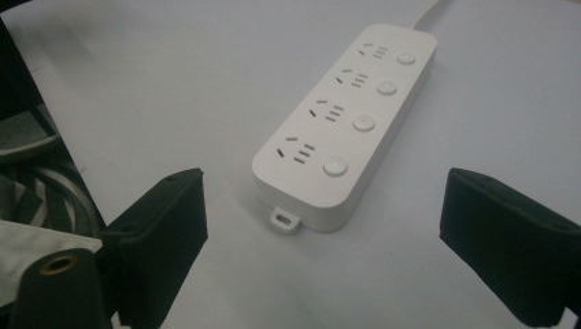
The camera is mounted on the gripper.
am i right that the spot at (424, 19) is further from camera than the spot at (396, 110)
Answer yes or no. yes
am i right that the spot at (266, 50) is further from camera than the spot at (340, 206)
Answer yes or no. yes
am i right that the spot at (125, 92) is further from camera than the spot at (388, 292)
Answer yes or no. yes
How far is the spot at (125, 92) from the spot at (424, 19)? roughly 334 mm
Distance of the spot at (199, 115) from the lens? roughly 271 mm
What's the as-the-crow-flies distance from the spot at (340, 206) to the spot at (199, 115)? roughly 163 mm
